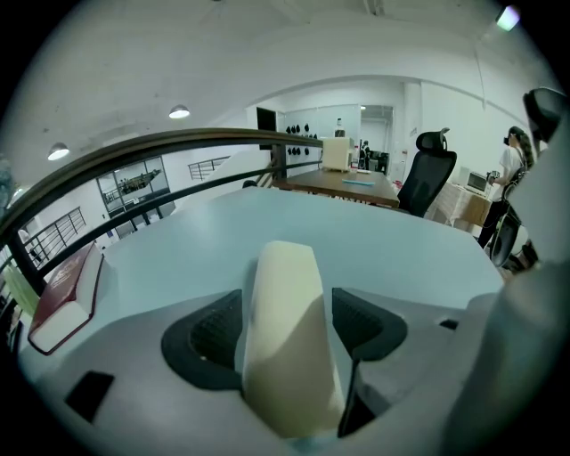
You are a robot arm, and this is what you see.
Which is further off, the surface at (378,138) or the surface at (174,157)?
surface at (174,157)
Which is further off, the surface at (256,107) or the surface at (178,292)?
surface at (256,107)
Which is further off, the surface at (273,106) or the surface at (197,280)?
surface at (273,106)
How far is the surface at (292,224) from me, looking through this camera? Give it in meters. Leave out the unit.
0.27
